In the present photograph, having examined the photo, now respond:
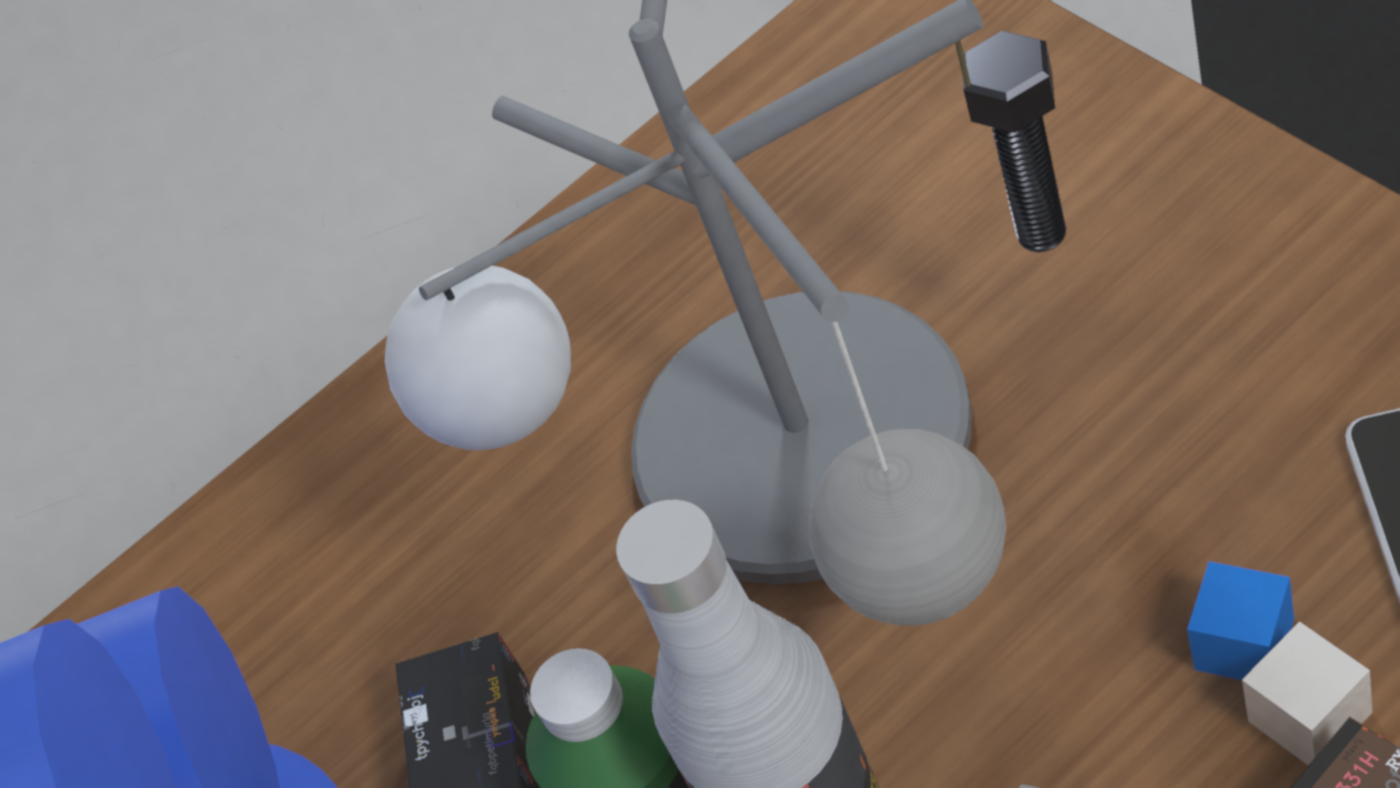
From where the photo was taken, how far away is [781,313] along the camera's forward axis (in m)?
1.016

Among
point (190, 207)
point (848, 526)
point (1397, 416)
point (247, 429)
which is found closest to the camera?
point (848, 526)

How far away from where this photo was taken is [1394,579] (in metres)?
0.869

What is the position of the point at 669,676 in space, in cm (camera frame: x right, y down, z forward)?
(-1.0, 9.0, 73.1)

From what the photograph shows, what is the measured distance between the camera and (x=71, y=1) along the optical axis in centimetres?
234.0

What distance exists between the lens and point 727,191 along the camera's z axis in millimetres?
756

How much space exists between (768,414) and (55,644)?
38.1cm

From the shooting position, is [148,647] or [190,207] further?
[190,207]

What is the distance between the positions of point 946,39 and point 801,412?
21.5 centimetres

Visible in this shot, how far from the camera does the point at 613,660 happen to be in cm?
94.7

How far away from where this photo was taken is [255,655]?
996mm

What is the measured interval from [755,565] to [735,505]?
1.25 inches

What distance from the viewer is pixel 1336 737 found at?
801mm

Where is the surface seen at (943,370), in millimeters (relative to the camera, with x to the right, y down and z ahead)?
(103, -10, 974)

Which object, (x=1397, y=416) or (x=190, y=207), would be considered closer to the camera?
(x=1397, y=416)

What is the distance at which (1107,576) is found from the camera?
2.985ft

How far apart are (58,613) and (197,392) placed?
3.091 feet

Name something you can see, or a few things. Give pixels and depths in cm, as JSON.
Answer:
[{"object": "bolt", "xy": [1018, 130], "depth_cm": 83.6}]
